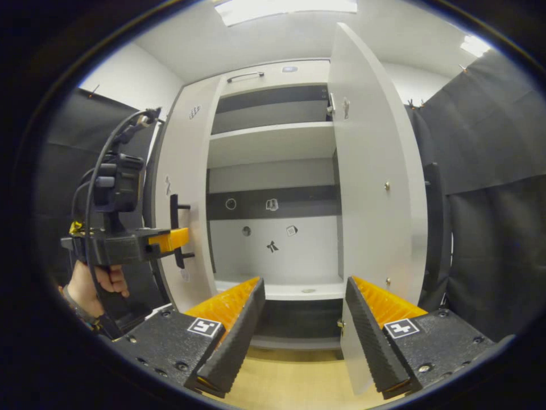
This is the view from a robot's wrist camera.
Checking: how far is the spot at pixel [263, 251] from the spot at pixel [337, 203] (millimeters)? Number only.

316

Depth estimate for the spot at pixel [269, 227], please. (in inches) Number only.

24.1

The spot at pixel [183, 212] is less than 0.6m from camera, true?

Yes.

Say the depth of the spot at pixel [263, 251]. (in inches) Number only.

24.2

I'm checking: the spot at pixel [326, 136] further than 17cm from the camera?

Yes.

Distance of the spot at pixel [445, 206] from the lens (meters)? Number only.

0.612

